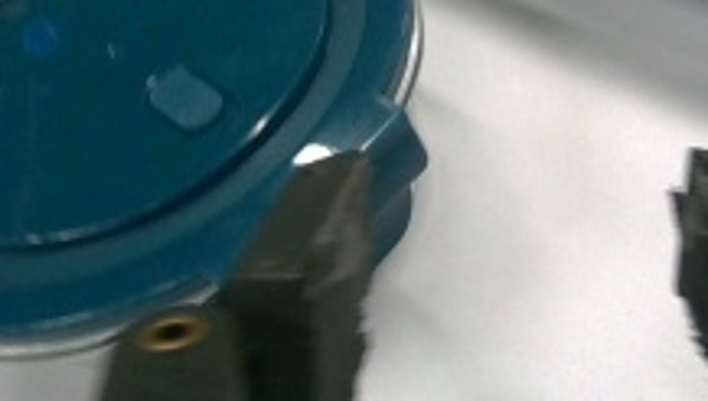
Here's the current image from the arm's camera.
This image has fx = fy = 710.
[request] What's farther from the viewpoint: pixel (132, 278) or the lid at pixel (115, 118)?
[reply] the lid at pixel (115, 118)
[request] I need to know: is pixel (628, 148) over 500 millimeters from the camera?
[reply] no
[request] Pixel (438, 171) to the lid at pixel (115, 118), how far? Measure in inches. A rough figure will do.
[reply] roughly 4 inches
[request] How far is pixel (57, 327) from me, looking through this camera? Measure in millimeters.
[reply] roughly 143 millimeters
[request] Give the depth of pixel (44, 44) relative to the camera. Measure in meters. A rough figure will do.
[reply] roughly 0.19 meters
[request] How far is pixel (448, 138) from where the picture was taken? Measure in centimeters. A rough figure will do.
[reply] roughly 23 centimeters
